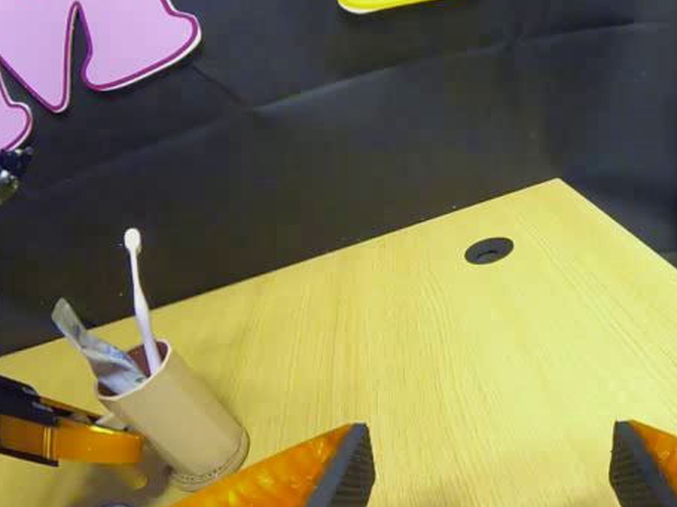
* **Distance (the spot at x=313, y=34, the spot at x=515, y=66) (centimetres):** 23.5
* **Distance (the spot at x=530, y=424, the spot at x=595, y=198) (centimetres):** 43.3
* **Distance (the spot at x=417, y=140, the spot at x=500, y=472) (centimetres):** 42.3
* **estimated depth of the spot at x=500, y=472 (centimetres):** 23.5
